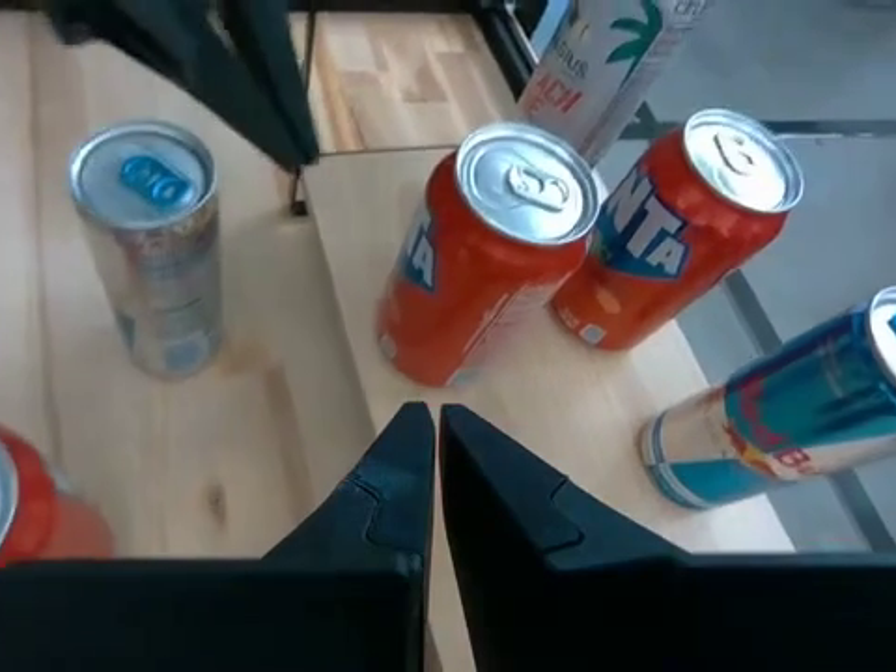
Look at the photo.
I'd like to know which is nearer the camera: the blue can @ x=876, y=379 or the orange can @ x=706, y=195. The blue can is closest.
